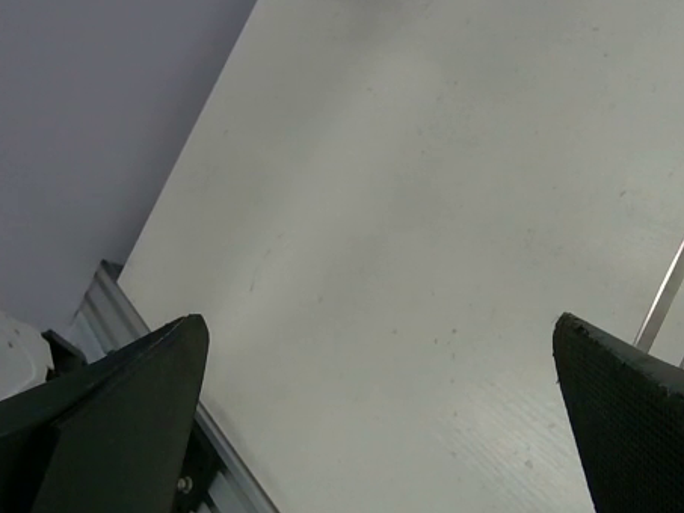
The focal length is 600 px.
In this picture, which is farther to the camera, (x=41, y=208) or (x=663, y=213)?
(x=41, y=208)

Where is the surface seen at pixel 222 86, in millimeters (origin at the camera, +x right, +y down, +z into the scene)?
(-142, -204, 719)

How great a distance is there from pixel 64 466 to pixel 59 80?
2.287 feet

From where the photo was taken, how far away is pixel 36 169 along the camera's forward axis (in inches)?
27.82

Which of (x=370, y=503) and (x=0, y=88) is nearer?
(x=370, y=503)

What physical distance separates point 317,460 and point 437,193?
0.21m

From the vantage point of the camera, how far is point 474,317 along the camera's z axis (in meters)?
0.38

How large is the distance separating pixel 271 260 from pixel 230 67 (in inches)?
11.71

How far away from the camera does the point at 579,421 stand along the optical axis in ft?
0.41

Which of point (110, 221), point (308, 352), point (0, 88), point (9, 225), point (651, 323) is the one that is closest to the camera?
point (651, 323)

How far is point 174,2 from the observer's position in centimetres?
71.7

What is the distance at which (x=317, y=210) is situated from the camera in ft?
1.71

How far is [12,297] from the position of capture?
749 millimetres

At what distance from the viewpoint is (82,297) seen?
2.618ft

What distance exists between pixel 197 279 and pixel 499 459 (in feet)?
1.28

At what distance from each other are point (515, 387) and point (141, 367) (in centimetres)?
27.7

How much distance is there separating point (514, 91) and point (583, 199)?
10.4 cm

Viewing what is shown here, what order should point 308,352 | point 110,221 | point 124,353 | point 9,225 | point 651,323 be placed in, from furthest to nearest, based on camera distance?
point 110,221, point 9,225, point 308,352, point 651,323, point 124,353

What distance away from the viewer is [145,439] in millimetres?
115

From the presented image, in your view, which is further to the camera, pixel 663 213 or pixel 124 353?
pixel 663 213

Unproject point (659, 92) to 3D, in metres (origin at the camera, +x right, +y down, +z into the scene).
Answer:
(0.185, -0.096, 0.331)

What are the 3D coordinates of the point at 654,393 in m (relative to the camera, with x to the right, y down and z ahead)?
(0.049, 0.022, 0.090)

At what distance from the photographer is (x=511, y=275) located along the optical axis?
1.204 ft
